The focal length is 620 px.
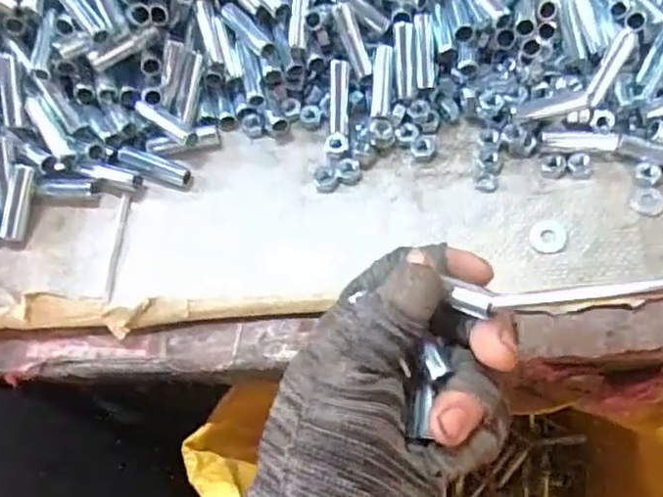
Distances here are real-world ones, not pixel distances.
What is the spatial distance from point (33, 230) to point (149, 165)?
75 mm

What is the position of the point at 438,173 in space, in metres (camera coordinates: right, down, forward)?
(0.062, -0.043, 0.355)

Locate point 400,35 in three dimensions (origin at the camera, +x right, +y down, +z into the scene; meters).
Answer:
(0.039, -0.122, 0.353)

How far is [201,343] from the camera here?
0.334 metres

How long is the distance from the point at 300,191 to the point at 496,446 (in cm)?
18.1

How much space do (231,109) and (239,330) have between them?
138 mm

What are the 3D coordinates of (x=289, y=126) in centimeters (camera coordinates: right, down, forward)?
(-2.5, -7.3, 37.4)

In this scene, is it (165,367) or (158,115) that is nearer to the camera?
(165,367)

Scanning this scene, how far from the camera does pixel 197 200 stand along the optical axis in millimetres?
368

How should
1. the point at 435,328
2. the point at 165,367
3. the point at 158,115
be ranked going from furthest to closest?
the point at 158,115, the point at 165,367, the point at 435,328

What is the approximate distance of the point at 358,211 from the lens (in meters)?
0.352

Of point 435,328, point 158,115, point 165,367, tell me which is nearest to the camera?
point 435,328

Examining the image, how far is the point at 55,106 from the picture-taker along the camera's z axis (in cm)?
36.2

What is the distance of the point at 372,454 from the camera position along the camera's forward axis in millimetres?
232

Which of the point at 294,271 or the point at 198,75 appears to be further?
the point at 198,75

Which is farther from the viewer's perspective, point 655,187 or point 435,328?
point 655,187

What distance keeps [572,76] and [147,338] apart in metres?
0.277

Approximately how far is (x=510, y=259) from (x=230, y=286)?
0.495 ft

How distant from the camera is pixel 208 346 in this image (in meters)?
0.332

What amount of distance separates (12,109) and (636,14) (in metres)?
0.353

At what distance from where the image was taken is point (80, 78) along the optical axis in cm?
36.3

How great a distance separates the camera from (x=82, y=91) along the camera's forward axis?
366 millimetres

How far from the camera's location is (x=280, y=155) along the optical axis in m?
0.372
